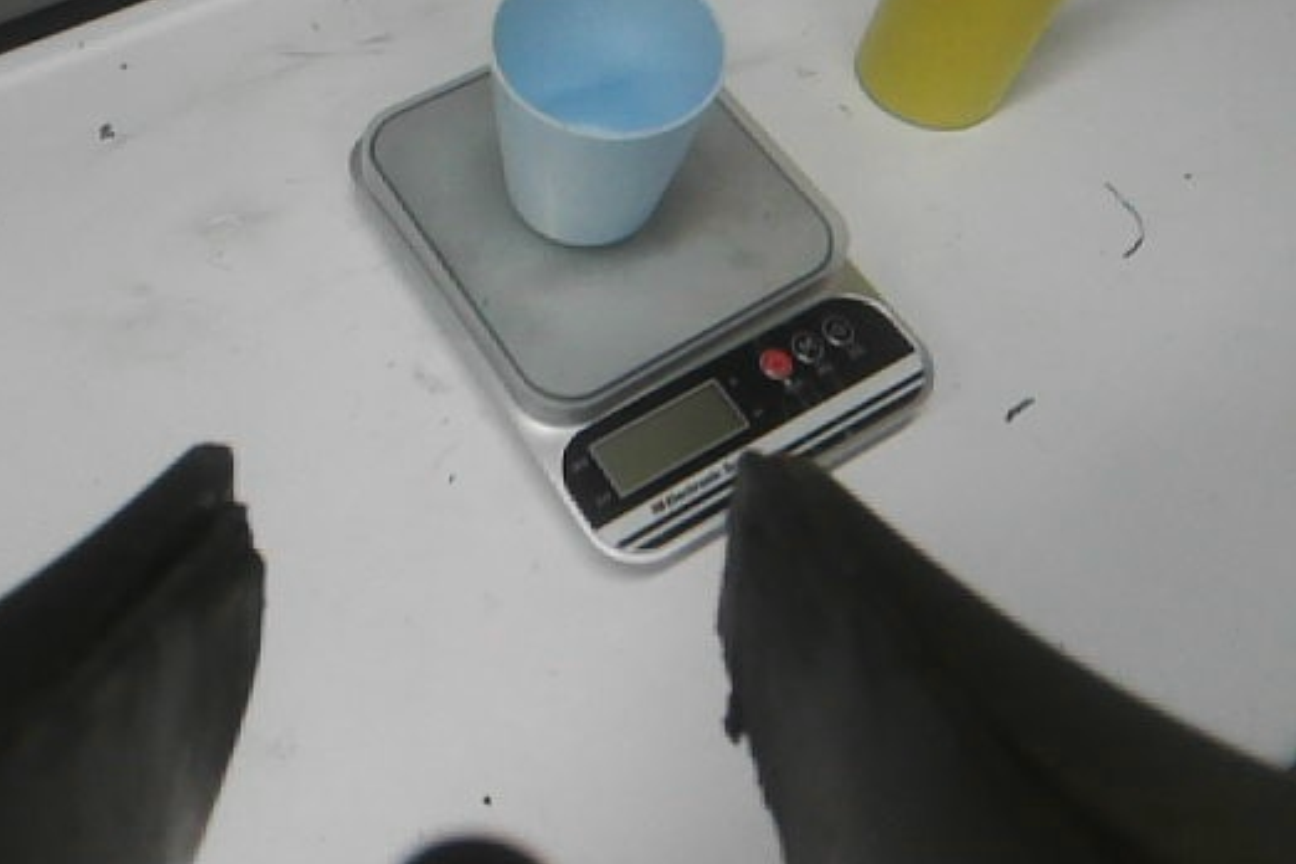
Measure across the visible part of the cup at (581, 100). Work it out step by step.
Real size ≈ 6.8 cm
Edge pixels: (495, 100), (711, 100)
Size in the image = 711 − 495 = 216 px
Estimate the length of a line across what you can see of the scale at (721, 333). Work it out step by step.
Real size ≈ 14.3 cm
Edge pixels: (484, 370), (795, 169)
Size in the image = √((795 − 484)² + (370 − 169)²) = 370 px
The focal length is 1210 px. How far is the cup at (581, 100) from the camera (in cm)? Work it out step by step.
Distance from the camera = focal length × real size ÷ size in the image = 1210 × 6.8 ÷ 216 = 38.1 cm
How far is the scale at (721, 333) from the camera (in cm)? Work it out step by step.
Distance from the camera = focal length × real size ÷ size in the image = 1210 × 14.3 ÷ 370 = 46.8 cm
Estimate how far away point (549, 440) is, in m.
0.417
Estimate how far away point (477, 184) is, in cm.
45.1
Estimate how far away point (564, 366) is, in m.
0.415
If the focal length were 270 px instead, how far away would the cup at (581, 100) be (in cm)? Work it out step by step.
Distance from the camera = focal length × real size ÷ size in the image = 270 × 6.8 ÷ 216 = 8.5 cm
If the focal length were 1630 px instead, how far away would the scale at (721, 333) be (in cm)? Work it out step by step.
Distance from the camera = focal length × real size ÷ size in the image = 1630 × 14.3 ÷ 370 = 63.0 cm
